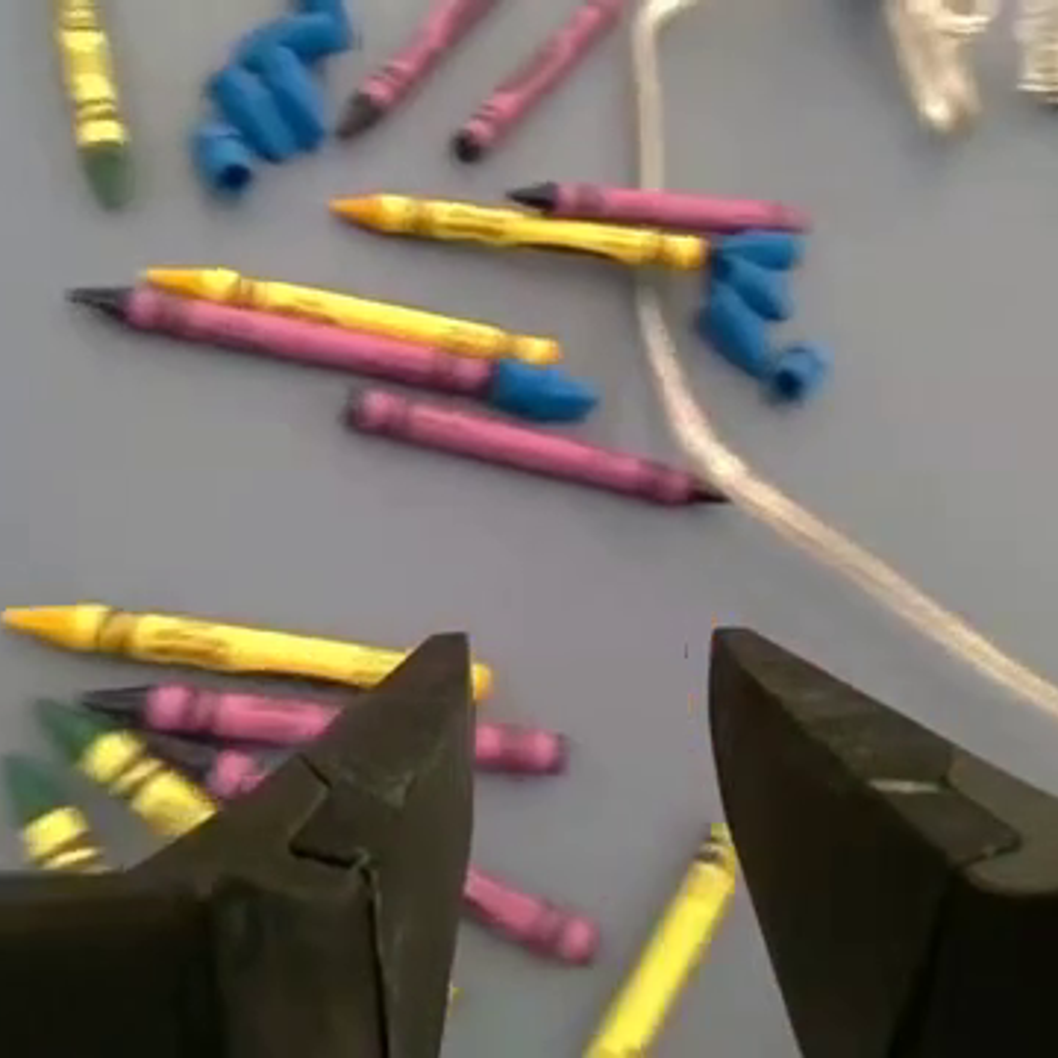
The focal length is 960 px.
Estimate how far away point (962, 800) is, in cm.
6.7
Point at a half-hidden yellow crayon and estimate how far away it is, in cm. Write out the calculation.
Position in the image: (216, 283)
Opposite edges: (155, 270), (557, 358)
Apparent size = sqrt((557 - 155)^2 + (358 - 270)^2) = 412 px
Physical size: about 9.2 cm
Distance from the camera = focal length * physical size / apparent size = 960 * 9.2 / 412 = 21.4 cm
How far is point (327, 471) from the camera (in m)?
0.206
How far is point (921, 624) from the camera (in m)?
0.234
